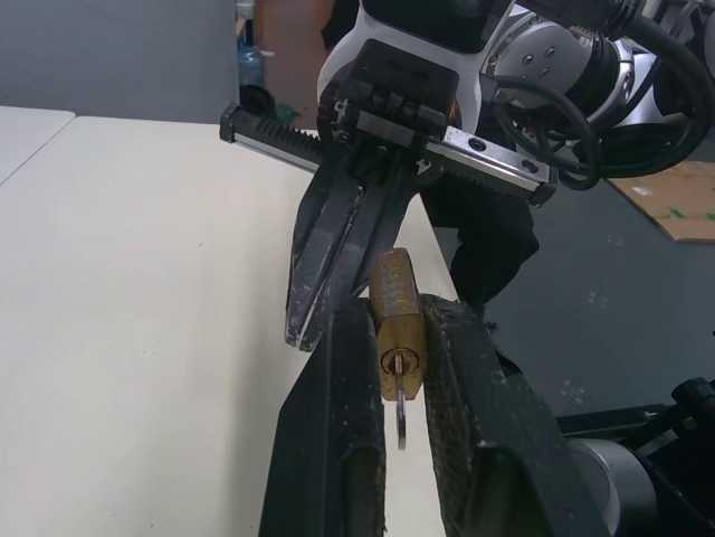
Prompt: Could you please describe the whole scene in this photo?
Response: A dark gripper in the foreground holds a small brass-colored lock with a key in it above a pale tabletop. Another robot arm with a black gripper and cables reaches in from the top. Beyond the table there is a gray floor with a piece of cardboard on it.

Prompt: Which sits further from the lens, the surface at (129,495) or the brass padlock at pixel (398,331)?
Response: the surface at (129,495)

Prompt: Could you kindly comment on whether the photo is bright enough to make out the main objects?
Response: Yes, the lighting is bright enough to make out the main objects, though the black parts look quite dark.

Prompt: What distance separates the surface at (374,363) from the brass padlock at pixel (398,331)? Use mm.
Response: approx. 18 mm

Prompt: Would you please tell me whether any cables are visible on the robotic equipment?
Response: Yes, thick black cables are visible at the upper right.

